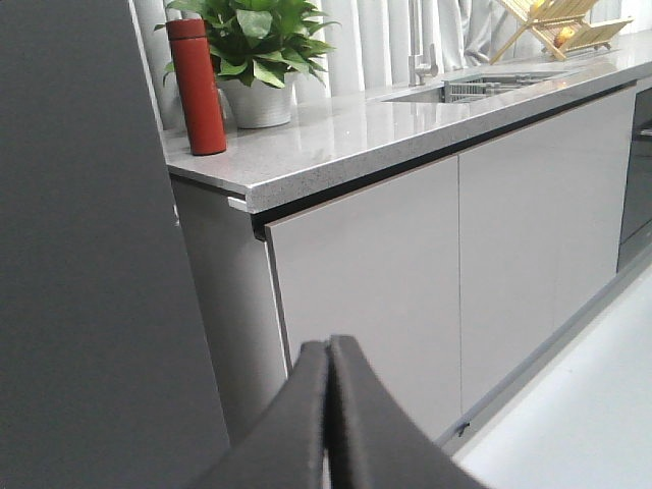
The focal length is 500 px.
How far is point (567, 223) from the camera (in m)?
1.470
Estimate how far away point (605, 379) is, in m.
1.559
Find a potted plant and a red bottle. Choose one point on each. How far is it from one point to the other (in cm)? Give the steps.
Potted plant: pixel (254, 46), depth ≈ 110.7 cm
Red bottle: pixel (197, 87), depth ≈ 92.4 cm
Difference across the image ≈ 16.3 cm
Depth difference = 110.7 - 92.4 = 18.3 cm
Total distance = √(difference across the image² + depth difference²) = √(16.3² + 18.3²) = 24.5 cm
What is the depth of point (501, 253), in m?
1.227
